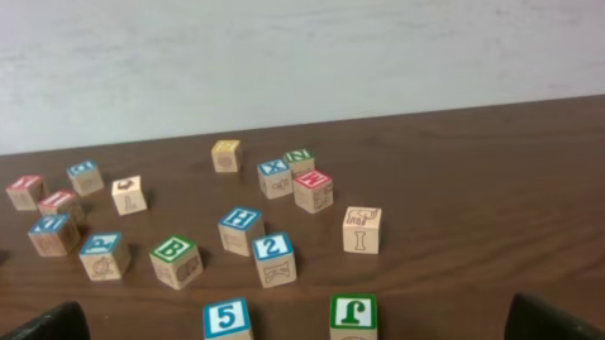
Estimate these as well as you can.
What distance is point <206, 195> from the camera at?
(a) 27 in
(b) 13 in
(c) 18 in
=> (c)
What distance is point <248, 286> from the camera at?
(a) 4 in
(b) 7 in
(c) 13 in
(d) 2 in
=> (c)
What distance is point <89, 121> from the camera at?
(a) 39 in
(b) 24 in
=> (b)
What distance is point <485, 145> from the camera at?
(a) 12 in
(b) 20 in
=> (b)
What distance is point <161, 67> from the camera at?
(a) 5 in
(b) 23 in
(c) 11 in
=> (b)
